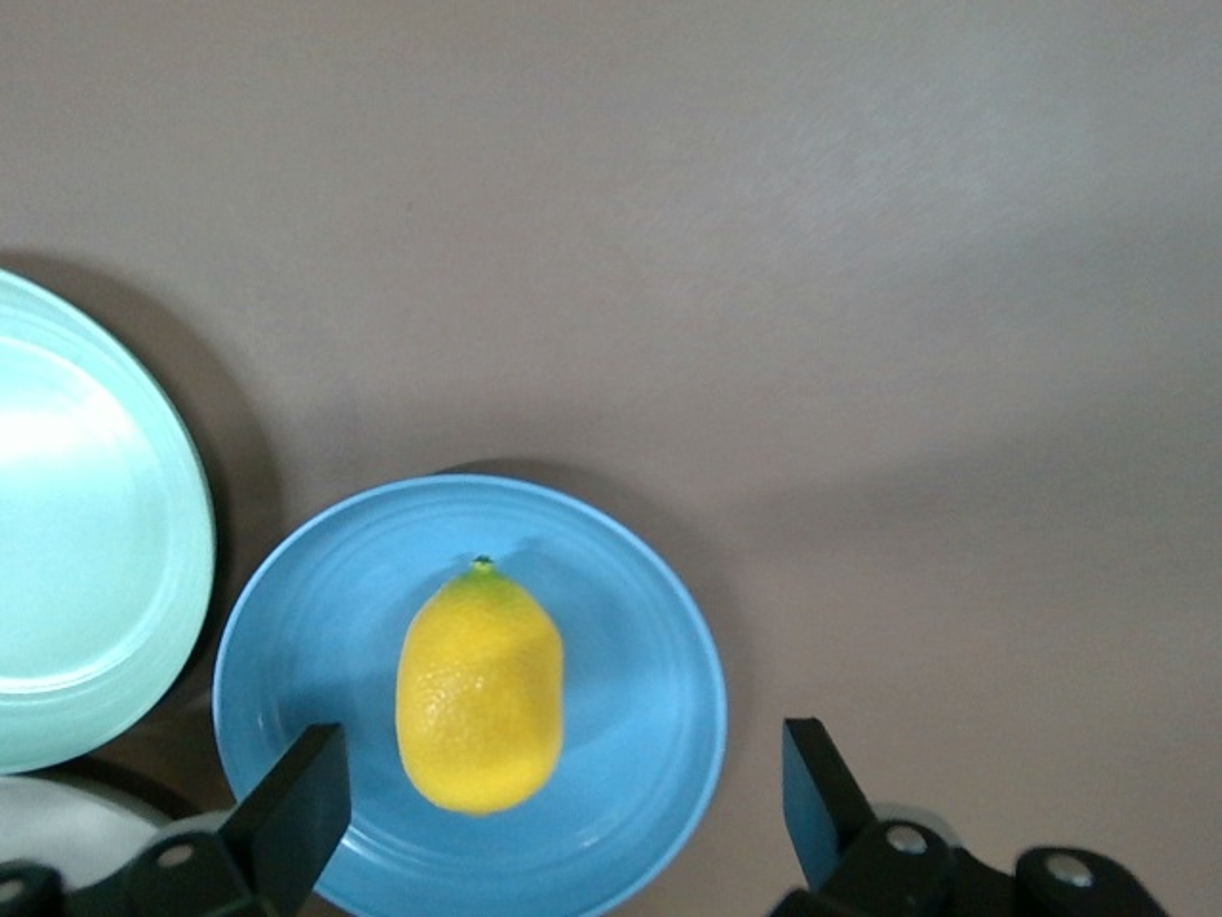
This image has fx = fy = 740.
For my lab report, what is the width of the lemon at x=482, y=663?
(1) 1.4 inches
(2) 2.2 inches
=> 2
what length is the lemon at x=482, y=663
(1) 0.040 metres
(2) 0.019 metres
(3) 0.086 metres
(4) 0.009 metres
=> 3
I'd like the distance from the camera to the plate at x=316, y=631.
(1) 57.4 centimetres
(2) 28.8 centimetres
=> 2
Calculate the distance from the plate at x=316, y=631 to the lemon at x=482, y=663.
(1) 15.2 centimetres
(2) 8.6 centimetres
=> 2
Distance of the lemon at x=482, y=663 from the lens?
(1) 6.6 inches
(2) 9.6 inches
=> 2
